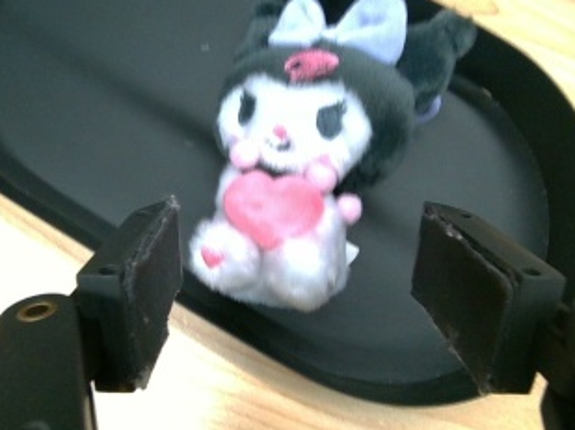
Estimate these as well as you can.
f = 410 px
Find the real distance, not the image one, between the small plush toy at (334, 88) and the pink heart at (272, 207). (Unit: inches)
The distance is about 1.8 in.
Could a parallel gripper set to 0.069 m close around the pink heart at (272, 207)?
Yep.
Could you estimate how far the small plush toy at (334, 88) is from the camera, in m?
Maybe 0.133 m.
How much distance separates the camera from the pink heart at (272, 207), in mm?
Roughly 125 mm.
